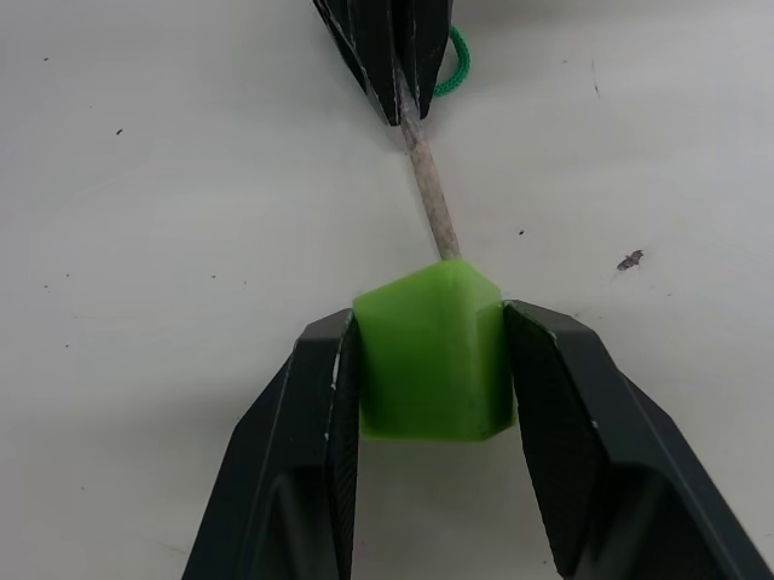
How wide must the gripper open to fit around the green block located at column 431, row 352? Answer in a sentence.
The estimated width of the green block located at column 431, row 352 is 2.7 cm.
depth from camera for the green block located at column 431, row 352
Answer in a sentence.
The camera sees the green block located at column 431, row 352 at a depth of 8.3 cm.
